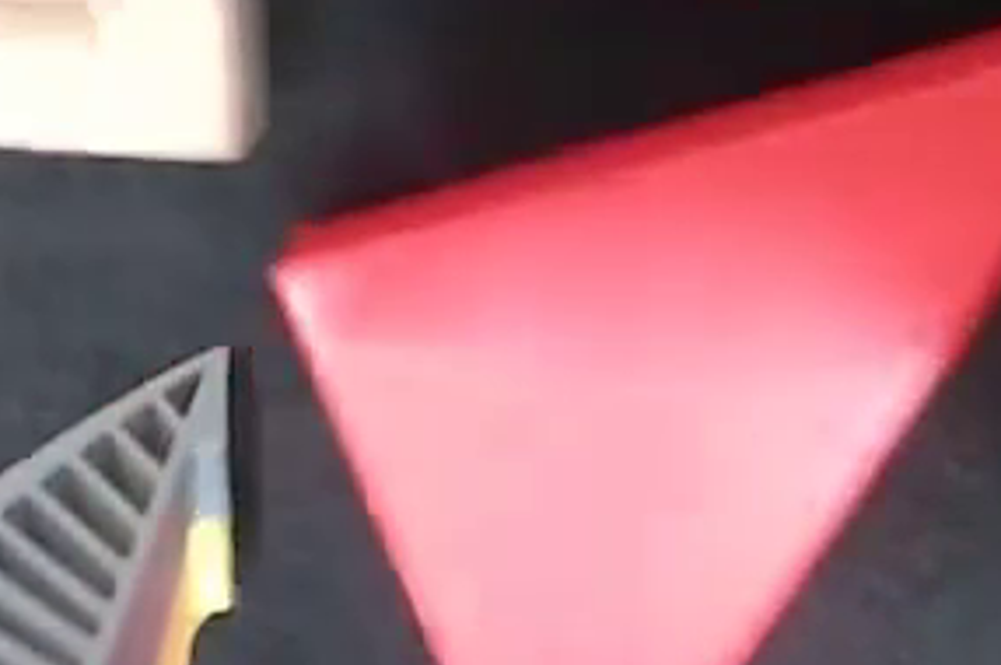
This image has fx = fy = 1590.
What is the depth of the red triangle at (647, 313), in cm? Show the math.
Actual size ~ 4.1 cm
Edges: (460, 184), (878, 472)
Size in pixels = sqrt((878 - 460)**2 + (472 - 184)**2) = 508 px
Depth = focal length * actual size / size in pixels = 1590 * 4.1 / 508 = 12.8 cm
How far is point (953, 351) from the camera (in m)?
0.12
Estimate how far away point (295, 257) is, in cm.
13.6
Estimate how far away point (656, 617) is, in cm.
13.9
